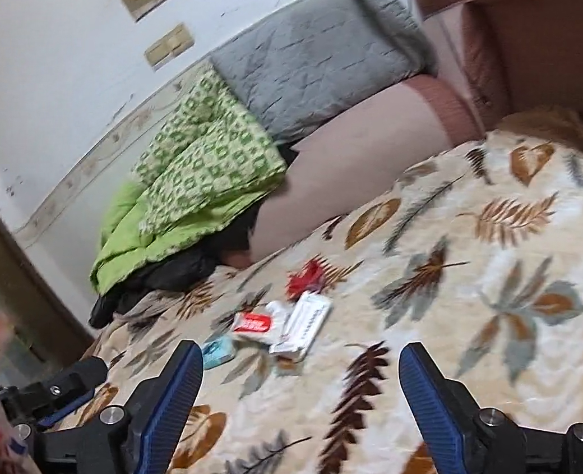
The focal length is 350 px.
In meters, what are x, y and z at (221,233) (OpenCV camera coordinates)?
(-0.190, -0.011, 0.917)

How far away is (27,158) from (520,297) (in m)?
1.639

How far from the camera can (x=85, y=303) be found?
136.6 centimetres

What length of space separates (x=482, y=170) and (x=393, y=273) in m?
0.297

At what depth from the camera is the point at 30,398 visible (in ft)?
0.386

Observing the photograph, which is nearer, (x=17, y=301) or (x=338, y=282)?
(x=338, y=282)

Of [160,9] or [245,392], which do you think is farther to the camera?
[160,9]

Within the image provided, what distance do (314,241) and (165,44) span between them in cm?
85.2

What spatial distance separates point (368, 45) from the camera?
0.862 meters

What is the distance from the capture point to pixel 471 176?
2.007 feet

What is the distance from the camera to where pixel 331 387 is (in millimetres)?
384

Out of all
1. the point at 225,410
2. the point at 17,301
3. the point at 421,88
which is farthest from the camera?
the point at 17,301

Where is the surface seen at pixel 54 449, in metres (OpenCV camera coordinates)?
(-0.067, 0.058, 0.065)

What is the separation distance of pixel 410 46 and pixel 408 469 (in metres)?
0.987

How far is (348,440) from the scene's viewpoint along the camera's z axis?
303 millimetres

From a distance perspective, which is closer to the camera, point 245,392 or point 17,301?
point 245,392

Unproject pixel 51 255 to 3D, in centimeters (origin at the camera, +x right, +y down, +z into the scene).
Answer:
(-108.6, 6.7, 127.8)

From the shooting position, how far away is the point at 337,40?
863 millimetres

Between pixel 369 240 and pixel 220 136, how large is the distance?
52.7 centimetres

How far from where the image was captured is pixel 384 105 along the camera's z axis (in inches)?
33.96

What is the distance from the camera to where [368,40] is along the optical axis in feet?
2.814

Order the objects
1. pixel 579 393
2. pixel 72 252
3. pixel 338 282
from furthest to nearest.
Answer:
pixel 72 252 > pixel 338 282 > pixel 579 393

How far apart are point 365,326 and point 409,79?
2.495 ft
